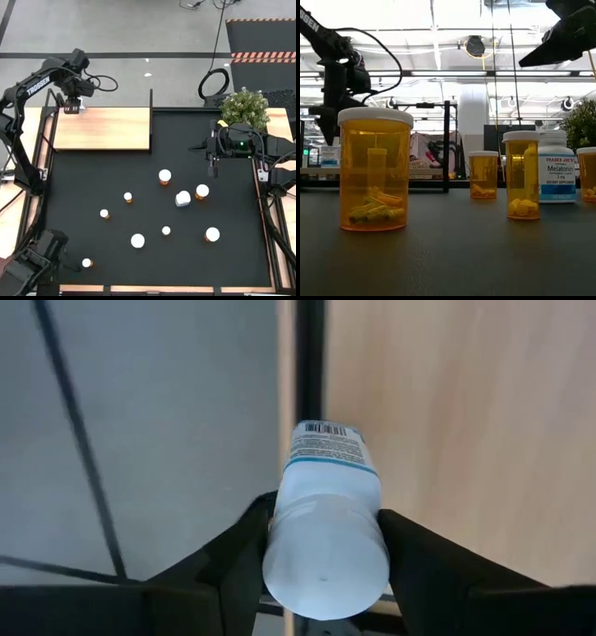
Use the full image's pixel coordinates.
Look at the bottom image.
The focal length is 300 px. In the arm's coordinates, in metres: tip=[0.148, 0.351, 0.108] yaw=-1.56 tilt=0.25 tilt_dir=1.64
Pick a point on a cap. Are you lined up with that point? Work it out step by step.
Cap: pixel (290, 519)
Spot straight below the gripper: (328, 523)
Offset right in the image ≈ -0.008 m
Offset up in the image ≈ 0.012 m
Image right, in the arm's axes = (cos(yaw), sin(yaw)) = (cos(-1.56), sin(-1.56)) = (0.011, -1.000)
Image up, in the arm's axes = (-sin(yaw), cos(yaw)) = (1.000, 0.011)
Move = offset right × image right + offset up × image up = -0.008 × (0.011, -1.000) + 0.012 × (1.000, 0.011) = (0.012, 0.008) m
Goal = tip + move = (0.148, 0.351) + (0.012, 0.008) = (0.160, 0.359) m
Length of the move = √(0.012² + 0.008²) = 0.014 m
Lined up (within 0.02 m)? 0.014 < 0.02, so yes
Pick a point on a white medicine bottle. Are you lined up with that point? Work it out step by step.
White medicine bottle: pixel (325, 514)
Spot straight below the gripper: (328, 523)
Offset right in the image ≈ 0.002 m
Offset up in the image ≈ 0.014 m
Image right, in the arm's axes = (cos(yaw), sin(yaw)) = (cos(-1.56), sin(-1.56)) = (0.011, -1.000)
Image up, in the arm's axes = (-sin(yaw), cos(yaw)) = (1.000, 0.011)
Move = offset right × image right + offset up × image up = 0.002 × (0.011, -1.000) + 0.014 × (1.000, 0.011) = (0.014, -0.002) m
Goal = tip + move = (0.148, 0.351) + (0.014, -0.002) = (0.162, 0.349) m
Length of the move = √(0.014² + (-0.002)²) = 0.014 m
Lined up (within 0.02 m)? 0.014 < 0.02, so yes
